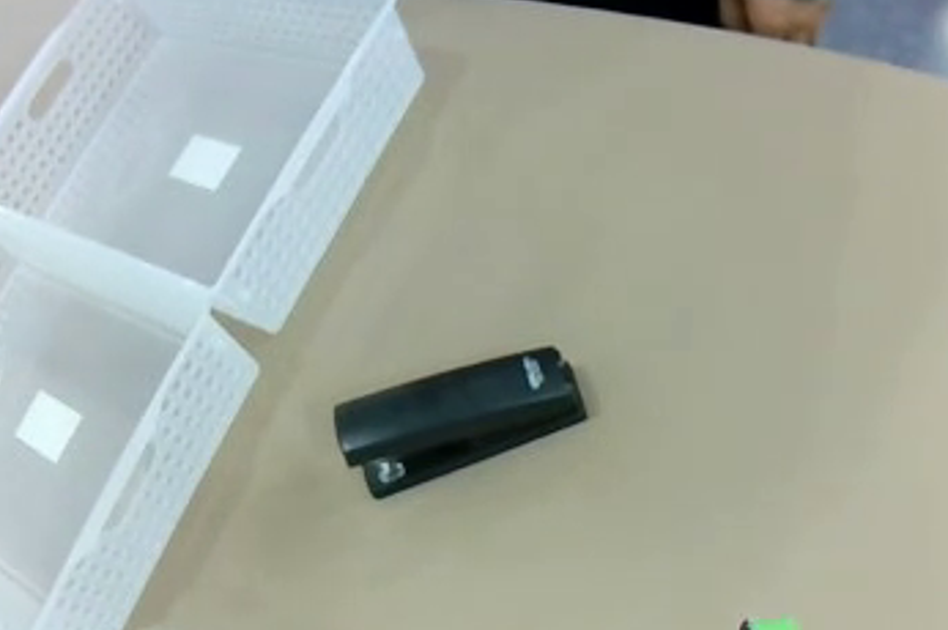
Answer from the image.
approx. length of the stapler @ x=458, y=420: 115 millimeters
